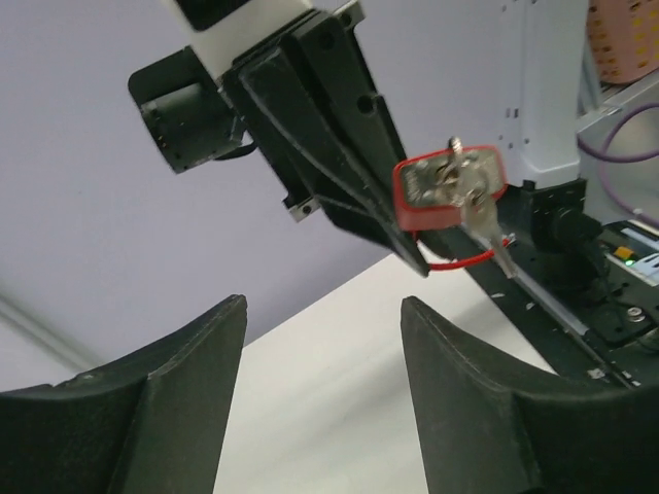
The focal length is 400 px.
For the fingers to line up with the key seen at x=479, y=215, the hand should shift 5 cm to the right.
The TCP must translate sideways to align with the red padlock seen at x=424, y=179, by 3 cm to the right.
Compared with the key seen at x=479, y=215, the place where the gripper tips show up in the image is lower.
